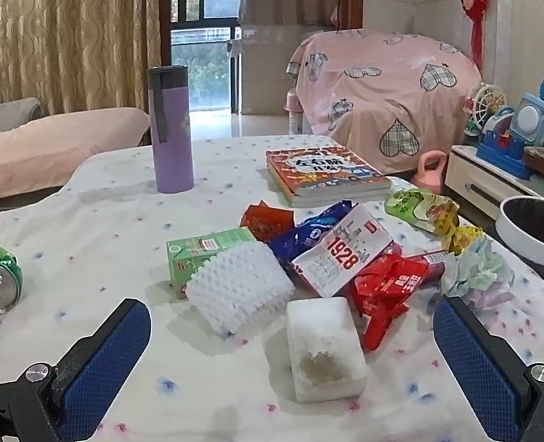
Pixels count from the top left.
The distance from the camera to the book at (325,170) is 53 centimeters.
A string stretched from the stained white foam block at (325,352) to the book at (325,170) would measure 36 centimeters.
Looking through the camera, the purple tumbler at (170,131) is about 47 centimeters away.
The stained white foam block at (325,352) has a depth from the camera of 22 centimeters.
